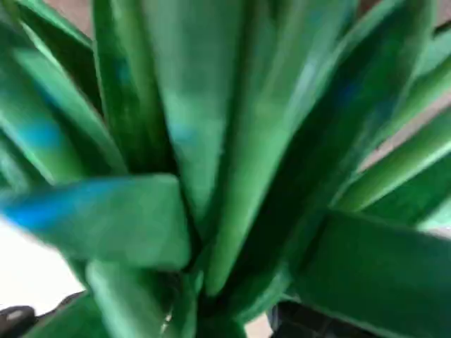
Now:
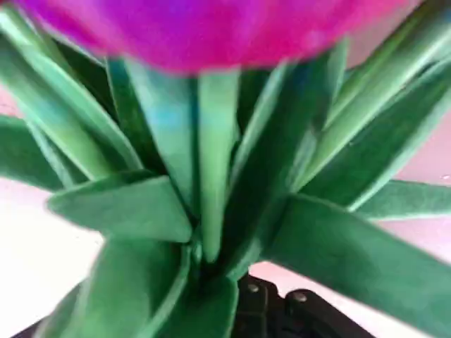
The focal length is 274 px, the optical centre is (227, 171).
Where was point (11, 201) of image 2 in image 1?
out of view
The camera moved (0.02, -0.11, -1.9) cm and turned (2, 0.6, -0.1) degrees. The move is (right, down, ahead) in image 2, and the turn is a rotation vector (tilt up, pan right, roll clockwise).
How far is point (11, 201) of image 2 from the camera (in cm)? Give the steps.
In image 1: out of view, so can't triangulate
Depth ≈ 16.8 cm
